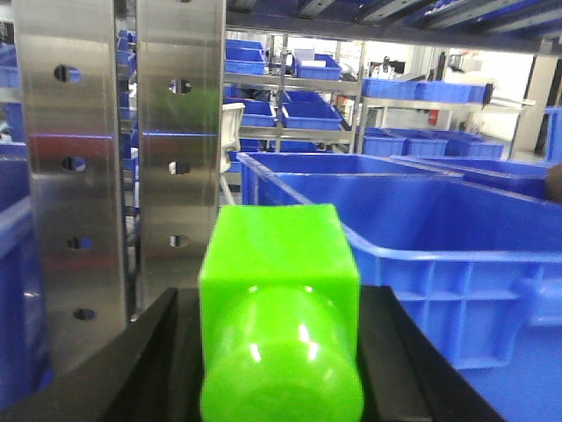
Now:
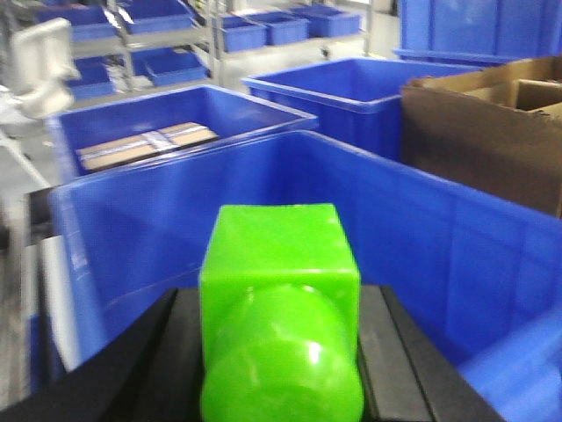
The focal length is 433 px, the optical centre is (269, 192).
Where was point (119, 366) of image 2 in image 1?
on the gripper
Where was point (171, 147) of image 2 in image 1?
hidden
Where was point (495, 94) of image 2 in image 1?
out of view
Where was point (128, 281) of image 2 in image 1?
hidden
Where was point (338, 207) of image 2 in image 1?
[476, 243]
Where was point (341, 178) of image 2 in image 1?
[483, 217]
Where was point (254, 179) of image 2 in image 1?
[402, 210]
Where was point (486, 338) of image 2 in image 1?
out of view
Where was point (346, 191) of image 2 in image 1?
[487, 227]
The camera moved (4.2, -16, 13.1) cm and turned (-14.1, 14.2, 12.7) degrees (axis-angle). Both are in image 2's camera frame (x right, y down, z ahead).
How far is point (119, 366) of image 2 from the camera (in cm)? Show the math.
Match in image 1: it moves with the camera, so can't triangulate
Estimated depth: about 8.0 cm
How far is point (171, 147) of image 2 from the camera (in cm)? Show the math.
Match in image 1: hidden, so can't triangulate
Estimated depth: about 82.8 cm
